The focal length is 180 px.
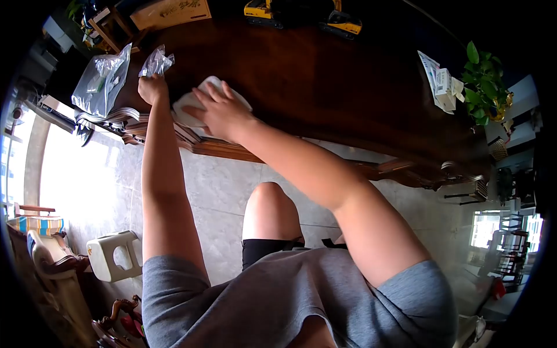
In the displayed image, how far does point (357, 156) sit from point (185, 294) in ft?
2.740

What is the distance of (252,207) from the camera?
22.72 inches

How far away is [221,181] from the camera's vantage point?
87.0cm

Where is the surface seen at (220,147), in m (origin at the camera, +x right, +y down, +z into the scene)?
(-0.230, -0.104, 0.722)

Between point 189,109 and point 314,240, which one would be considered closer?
point 189,109

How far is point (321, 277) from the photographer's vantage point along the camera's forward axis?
0.233 m

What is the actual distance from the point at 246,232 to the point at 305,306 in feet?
1.381

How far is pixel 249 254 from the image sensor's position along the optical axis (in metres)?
0.545

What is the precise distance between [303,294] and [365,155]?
733mm

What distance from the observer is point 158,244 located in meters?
0.196

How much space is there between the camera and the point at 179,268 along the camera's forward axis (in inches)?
7.07

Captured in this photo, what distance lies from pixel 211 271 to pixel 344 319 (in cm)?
86.0

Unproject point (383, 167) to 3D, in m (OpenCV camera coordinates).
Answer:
(0.454, -0.020, 0.648)

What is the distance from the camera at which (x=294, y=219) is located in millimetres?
591

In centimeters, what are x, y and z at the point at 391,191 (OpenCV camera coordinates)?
(70.1, 11.5, 91.0)

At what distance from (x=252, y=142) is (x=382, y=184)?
0.890m

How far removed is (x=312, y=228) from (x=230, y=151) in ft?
1.767

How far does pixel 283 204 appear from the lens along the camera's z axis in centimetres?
57.7

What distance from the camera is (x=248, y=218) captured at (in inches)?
22.66

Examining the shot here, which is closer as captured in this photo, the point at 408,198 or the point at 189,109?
the point at 189,109
